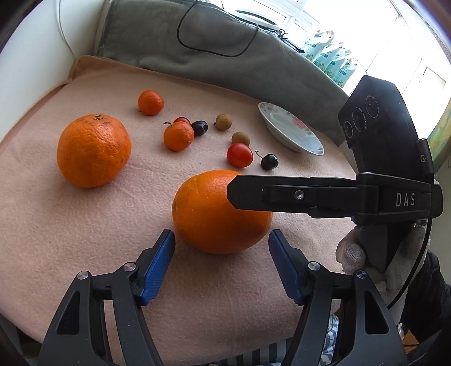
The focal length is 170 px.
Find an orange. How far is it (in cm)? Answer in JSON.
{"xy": [205, 219], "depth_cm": 10.3}
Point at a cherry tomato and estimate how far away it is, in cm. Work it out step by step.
Position in the image: (240, 155)
Endpoints: (228, 148), (251, 162)
Size in the image = sqrt((251 - 228)^2 + (162 - 148)^2) = 27 px
True size ≈ 3.3 cm
Distance from the camera = focal length * true size / size in the image = 170 * 3.3 / 27 = 20.8 cm
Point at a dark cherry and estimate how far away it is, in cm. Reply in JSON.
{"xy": [199, 126], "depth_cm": 22.5}
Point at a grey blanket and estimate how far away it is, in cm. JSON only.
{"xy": [158, 50], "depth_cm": 27.3}
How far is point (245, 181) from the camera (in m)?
0.093
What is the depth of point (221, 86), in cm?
35.6
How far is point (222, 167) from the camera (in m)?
0.210
